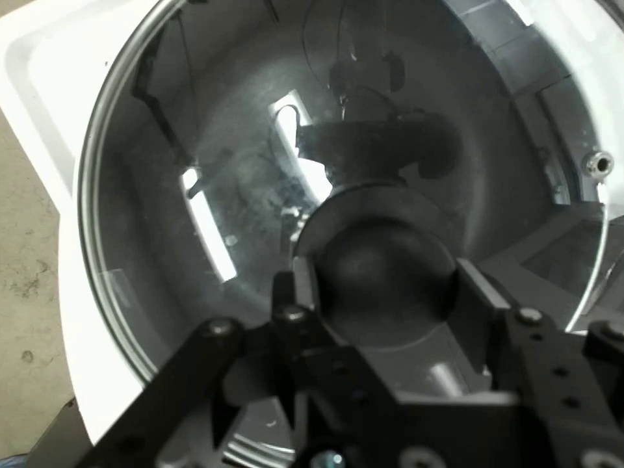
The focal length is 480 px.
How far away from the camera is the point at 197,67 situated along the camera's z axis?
0.207 meters

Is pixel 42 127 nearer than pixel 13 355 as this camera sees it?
Yes

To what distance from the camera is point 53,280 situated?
1.120 metres

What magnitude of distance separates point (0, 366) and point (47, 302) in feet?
0.761

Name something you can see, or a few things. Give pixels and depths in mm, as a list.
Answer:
- dark knob [381, 266]: 156 mm

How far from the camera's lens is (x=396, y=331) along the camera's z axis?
15.9 centimetres

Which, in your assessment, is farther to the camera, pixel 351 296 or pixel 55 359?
pixel 55 359

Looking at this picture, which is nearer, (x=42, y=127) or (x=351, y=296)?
(x=351, y=296)

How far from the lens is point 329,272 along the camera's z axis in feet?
0.519

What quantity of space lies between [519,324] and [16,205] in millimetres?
1196

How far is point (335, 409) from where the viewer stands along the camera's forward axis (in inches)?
3.42

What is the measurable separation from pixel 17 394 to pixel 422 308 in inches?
54.32

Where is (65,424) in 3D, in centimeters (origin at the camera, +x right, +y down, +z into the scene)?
(-57.3, 44.2, 108.3)

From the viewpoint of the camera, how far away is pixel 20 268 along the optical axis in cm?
111.0

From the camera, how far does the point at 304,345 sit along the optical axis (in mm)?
113

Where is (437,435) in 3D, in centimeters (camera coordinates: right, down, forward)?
(2.2, 3.5, 8.4)

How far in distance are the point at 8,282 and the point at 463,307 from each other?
4.085 ft

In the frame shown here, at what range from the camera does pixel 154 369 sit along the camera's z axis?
0.691 ft
